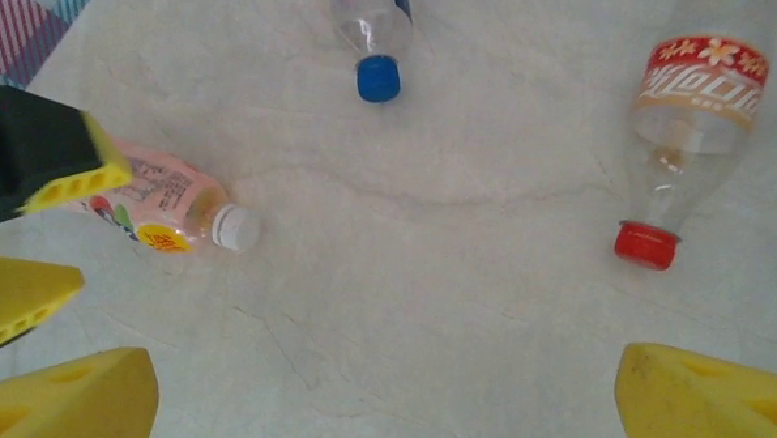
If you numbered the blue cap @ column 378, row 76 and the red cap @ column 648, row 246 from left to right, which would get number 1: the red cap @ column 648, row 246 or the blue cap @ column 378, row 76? the blue cap
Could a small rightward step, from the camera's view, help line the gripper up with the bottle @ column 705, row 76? yes
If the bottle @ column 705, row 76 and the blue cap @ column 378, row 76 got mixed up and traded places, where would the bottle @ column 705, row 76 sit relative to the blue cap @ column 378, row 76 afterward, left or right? left
